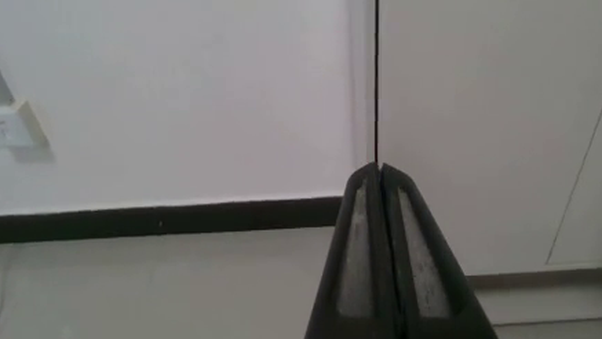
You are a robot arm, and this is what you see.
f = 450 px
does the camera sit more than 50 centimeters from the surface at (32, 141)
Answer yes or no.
yes
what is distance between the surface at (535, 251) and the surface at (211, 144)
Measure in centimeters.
approximately 49.2 centimeters
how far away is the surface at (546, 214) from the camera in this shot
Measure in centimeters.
approximately 49.0 centimeters
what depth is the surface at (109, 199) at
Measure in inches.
approximately 31.0 inches
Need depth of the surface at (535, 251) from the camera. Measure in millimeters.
approximately 526 millimeters
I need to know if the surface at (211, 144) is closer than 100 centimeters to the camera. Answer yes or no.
yes
